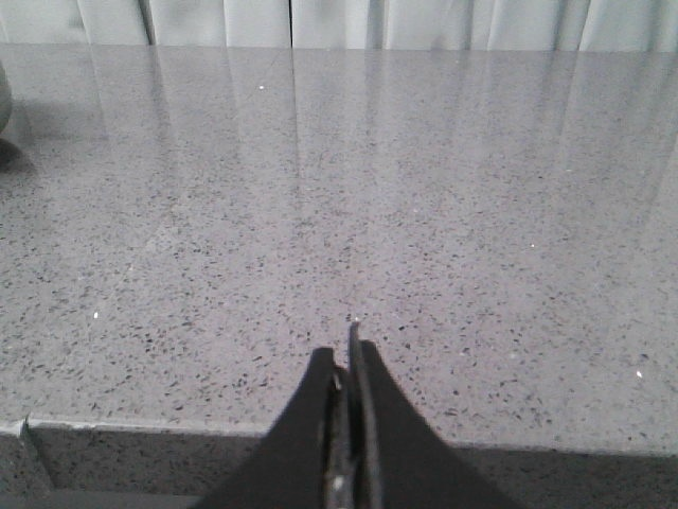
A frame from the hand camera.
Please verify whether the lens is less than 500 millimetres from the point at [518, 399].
yes
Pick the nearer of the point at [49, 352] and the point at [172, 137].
the point at [49, 352]
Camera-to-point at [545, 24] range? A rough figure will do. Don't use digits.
six hundred ninety-eight millimetres
